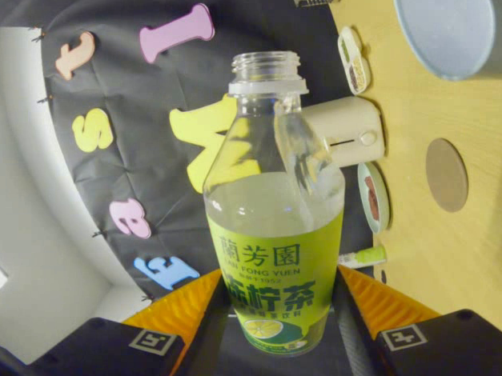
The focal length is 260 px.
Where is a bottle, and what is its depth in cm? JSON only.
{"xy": [276, 183], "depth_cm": 8.5}
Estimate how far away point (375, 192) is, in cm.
64.3
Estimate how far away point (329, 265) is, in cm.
9.7
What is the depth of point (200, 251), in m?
0.984
